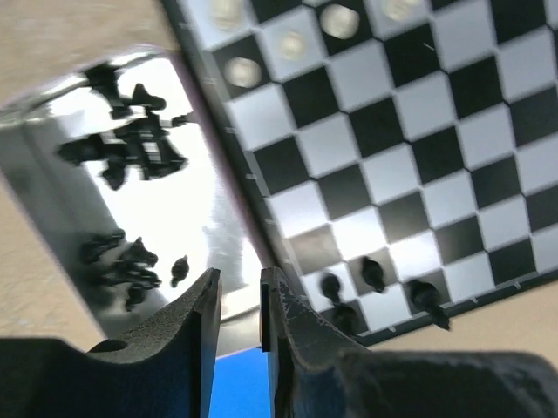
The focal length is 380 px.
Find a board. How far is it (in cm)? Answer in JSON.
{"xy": [422, 117], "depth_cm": 22.8}
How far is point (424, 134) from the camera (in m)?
0.232
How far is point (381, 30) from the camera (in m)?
0.212
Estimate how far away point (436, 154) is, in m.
0.236
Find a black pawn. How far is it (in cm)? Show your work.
Pixel: (371, 272)
Edge pixels: (361, 262), (386, 286)
Apparent span = √((386 - 361)² + (286 - 262)²) = 35 px
Physical span ≈ 2.5 cm
Distance from the camera = focal length × physical span / apparent span = 380 × 2.5 / 35 = 27.1 cm
